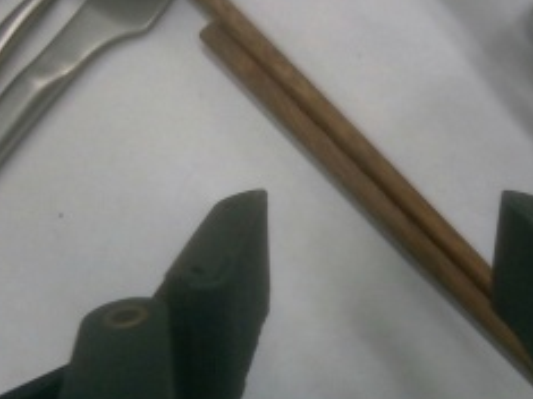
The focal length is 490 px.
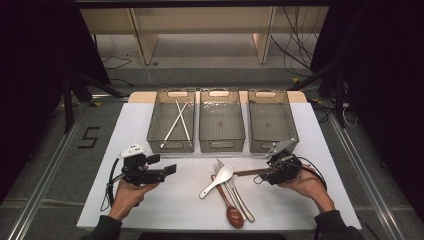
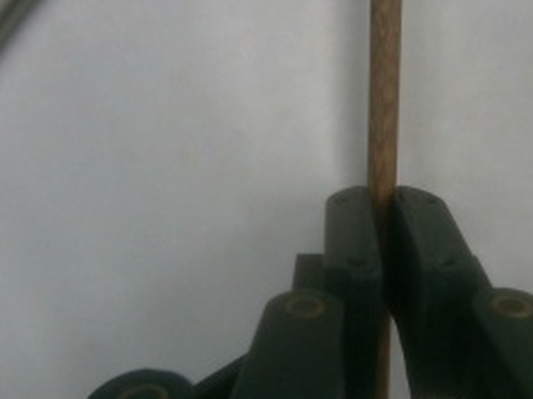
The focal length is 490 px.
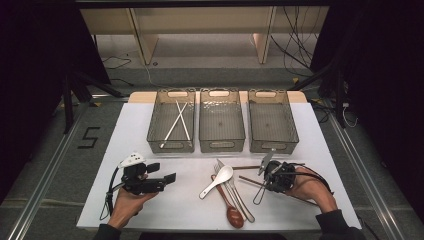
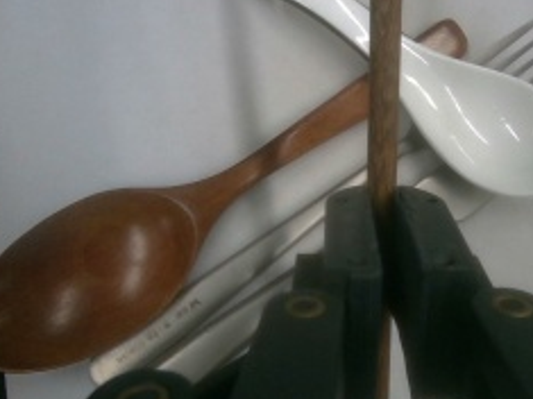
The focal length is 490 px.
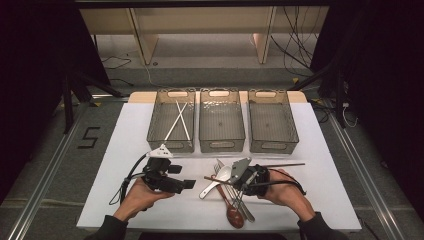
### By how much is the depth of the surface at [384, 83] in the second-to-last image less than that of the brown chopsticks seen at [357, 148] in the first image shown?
5.5 cm

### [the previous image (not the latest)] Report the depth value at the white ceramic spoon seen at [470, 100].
16.1 cm

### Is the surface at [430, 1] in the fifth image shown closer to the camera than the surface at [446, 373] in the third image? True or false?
false

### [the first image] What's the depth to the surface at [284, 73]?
14.6 cm

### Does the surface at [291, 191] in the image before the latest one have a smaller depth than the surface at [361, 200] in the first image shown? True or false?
false

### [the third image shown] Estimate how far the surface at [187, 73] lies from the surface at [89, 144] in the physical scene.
2.8 cm

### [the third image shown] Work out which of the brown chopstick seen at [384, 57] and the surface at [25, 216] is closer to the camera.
the brown chopstick seen at [384, 57]

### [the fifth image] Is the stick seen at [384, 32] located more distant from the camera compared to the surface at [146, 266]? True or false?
false

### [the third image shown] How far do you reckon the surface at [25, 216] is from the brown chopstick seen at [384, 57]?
9.0 cm

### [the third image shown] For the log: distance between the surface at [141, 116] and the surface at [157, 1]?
2.7 cm

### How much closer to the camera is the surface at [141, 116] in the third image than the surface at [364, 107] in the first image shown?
2.7 cm

